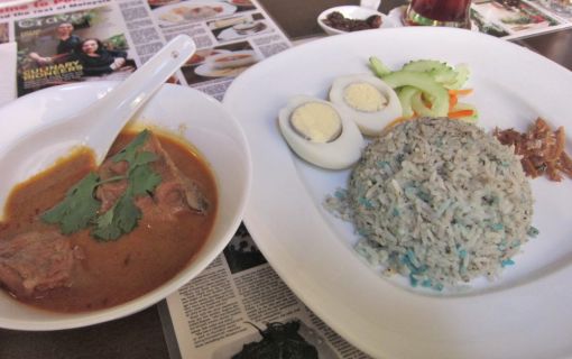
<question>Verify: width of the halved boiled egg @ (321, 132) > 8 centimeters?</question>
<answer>Nope.</answer>
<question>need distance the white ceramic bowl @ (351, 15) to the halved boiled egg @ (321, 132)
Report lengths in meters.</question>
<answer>Just about 0.188 meters.</answer>
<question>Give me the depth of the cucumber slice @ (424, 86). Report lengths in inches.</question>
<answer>It's about 17.6 inches away.</answer>
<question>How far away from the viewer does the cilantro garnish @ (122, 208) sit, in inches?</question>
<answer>I'd estimate 12.6 inches.</answer>
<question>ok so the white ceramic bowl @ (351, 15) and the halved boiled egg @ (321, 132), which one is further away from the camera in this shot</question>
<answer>The white ceramic bowl is the more distant one.</answer>
